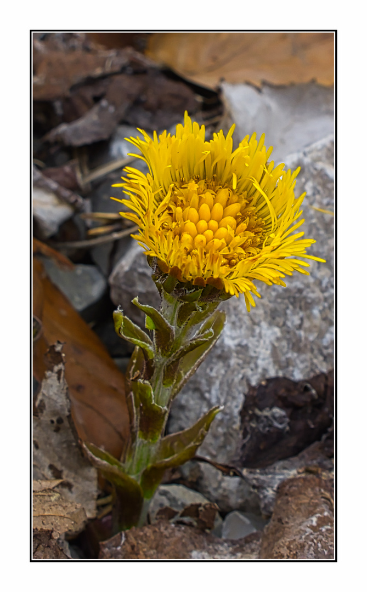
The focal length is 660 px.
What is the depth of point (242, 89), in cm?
13.9
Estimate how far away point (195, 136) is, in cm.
8.4
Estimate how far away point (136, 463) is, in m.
0.097
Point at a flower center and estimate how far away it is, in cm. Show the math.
Position in the image: (214, 221)
Edge pixels: (171, 199), (262, 242)
Size in pixels = √((262 - 171)² + (242 - 199)²) = 101 px
Real size ≈ 1.2 cm
Distance from the camera = focal length × real size / size in pixels = 660 × 1.2 / 101 = 7.8 cm
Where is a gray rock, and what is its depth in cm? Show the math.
Position in the image: (255, 334)
Edge pixels: (192, 479), (332, 139)
Size in pixels = √((332 - 192)² + (479 - 139)²) = 368 px
Real size ≈ 6.6 cm
Distance from the camera = focal length × real size / size in pixels = 660 × 6.6 / 368 = 11.8 cm
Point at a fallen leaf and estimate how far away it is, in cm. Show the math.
Position in the image: (81, 368)
Edge pixels: (35, 257), (120, 454)
Size in pixels = √((120 - 35)² + (454 - 257)²) = 215 px
Real size ≈ 3.8 cm
Distance from the camera = focal length × real size / size in pixels = 660 × 3.8 / 215 = 11.7 cm
